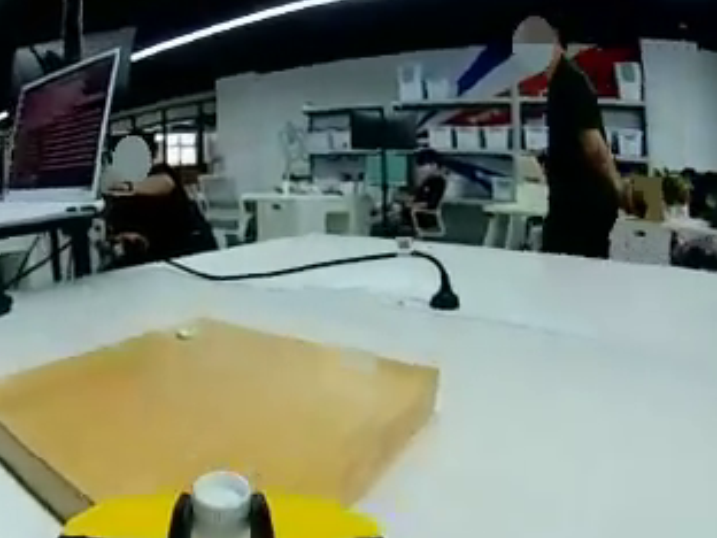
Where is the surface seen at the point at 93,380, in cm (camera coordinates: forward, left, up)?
(25.6, 15.8, -6.9)

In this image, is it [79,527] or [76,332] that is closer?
[79,527]

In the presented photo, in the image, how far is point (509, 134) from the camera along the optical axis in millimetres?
4889

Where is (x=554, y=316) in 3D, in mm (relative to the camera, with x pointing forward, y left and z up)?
(548, -239, -54)

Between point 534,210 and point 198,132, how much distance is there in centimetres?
414.0

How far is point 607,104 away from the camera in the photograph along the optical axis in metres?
4.281

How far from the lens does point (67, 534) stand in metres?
0.068

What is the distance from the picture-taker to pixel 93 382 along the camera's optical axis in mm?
254

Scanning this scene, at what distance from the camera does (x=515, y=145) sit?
15.860ft

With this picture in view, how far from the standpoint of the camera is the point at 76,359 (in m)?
0.285

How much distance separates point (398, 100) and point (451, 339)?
17.078ft

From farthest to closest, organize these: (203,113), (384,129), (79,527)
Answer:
(203,113)
(384,129)
(79,527)

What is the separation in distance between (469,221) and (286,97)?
2591 millimetres

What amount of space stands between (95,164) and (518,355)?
600 millimetres

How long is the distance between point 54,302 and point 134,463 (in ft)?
1.529

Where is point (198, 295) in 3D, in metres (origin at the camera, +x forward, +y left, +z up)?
(0.609, 0.208, -0.035)

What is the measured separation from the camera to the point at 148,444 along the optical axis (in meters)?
0.196

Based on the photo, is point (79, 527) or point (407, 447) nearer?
point (79, 527)

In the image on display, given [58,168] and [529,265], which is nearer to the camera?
[58,168]

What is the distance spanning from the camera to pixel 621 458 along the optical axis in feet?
0.801

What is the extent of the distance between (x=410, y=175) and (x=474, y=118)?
56.45 inches

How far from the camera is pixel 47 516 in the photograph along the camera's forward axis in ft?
0.545

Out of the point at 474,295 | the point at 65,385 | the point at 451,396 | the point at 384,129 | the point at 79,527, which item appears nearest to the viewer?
the point at 79,527
